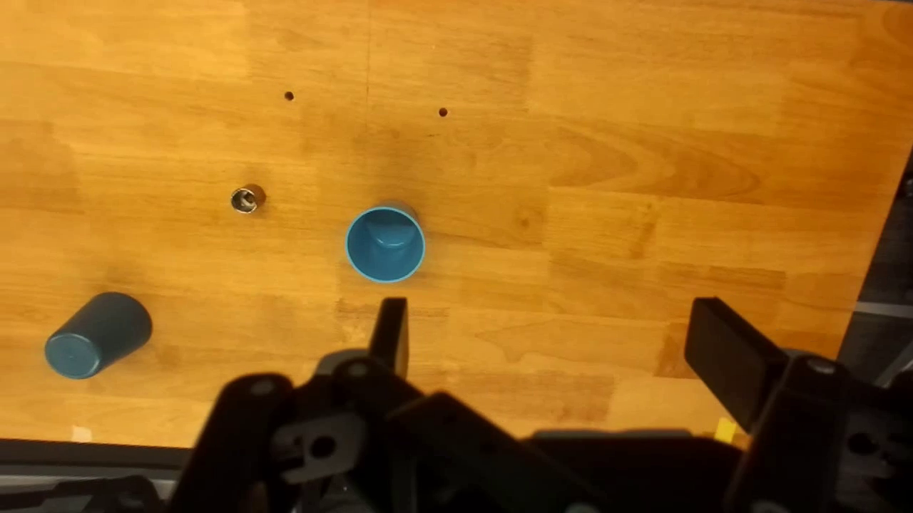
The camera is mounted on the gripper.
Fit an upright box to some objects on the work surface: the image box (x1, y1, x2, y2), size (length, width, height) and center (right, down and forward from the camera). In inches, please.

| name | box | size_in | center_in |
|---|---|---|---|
| metal socket | [230, 184, 266, 214] | [1.0, 0.9, 2.3] | [-8.3, -2.5, 21.6] |
| blue cup | [45, 292, 153, 379] | [2.5, 2.3, 3.6] | [-15.1, 3.2, 22.7] |

